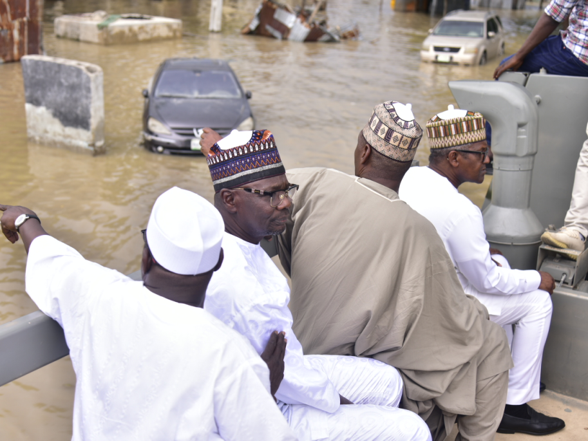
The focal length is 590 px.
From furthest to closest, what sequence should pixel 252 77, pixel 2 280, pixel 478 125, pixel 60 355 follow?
pixel 252 77 > pixel 2 280 > pixel 478 125 > pixel 60 355

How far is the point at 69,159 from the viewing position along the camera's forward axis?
10082 millimetres

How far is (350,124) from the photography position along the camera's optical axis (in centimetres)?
1351

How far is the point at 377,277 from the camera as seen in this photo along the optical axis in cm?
246

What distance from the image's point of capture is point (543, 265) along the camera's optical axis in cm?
362

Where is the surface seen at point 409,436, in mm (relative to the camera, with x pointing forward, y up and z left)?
(2233, -820, -441)

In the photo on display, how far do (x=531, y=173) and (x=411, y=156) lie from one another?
1223 millimetres

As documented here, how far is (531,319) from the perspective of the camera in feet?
10.4

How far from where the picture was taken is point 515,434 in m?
3.20

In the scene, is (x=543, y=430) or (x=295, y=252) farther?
(x=543, y=430)

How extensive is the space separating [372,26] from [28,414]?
3026 centimetres

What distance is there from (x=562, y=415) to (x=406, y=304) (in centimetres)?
160

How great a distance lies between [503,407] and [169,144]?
8.50 m

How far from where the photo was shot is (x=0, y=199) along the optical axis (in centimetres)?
844

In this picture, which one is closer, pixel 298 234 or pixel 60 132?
pixel 298 234

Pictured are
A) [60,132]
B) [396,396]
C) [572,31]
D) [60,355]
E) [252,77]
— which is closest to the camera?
[60,355]

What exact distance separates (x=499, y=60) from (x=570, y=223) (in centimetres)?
1990

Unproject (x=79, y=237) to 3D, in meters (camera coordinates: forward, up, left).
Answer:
(7.34, -0.21, 2.65)

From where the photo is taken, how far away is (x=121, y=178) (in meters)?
9.51

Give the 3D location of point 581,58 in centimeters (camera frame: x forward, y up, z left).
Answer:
(384, 107, -189)

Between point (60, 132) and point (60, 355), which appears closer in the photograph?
point (60, 355)

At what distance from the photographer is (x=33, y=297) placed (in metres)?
1.94

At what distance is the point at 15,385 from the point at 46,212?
3.77 m
